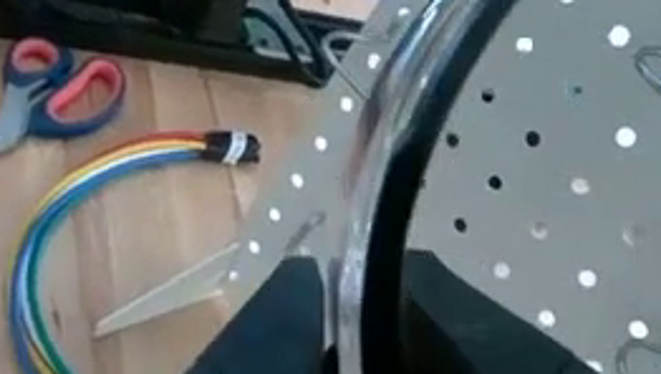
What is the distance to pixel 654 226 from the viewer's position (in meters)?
0.292

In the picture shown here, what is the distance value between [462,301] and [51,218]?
0.383 metres

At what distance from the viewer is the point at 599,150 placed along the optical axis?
11.84 inches

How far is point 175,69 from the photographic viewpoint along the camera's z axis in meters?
0.575

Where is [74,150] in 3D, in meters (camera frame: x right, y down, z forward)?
(-0.155, -0.022, 0.481)

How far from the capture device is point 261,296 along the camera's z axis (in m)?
0.090

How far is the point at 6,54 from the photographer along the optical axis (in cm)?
51.0

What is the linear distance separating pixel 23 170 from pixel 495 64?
27.7 cm

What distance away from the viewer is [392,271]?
0.093m

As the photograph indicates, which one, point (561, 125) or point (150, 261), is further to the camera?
point (150, 261)

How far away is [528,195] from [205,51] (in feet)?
1.049

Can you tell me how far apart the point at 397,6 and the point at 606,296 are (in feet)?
0.466

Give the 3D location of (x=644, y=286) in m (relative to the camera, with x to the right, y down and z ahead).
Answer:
(0.112, 0.035, 0.299)

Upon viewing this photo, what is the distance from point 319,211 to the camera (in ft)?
1.272

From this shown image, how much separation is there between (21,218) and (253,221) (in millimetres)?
127

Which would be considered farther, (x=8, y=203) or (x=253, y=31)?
(x=253, y=31)

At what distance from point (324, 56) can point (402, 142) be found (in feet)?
1.763

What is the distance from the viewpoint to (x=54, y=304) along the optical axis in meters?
0.406

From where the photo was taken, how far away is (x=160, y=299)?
43.1 centimetres

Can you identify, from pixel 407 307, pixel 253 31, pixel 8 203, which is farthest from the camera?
pixel 253 31

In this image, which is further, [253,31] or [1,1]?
[253,31]

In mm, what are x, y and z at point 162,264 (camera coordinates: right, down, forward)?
(-95, 43, 454)

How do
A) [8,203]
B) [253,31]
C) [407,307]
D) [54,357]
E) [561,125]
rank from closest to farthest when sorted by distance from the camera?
[407,307]
[561,125]
[54,357]
[8,203]
[253,31]
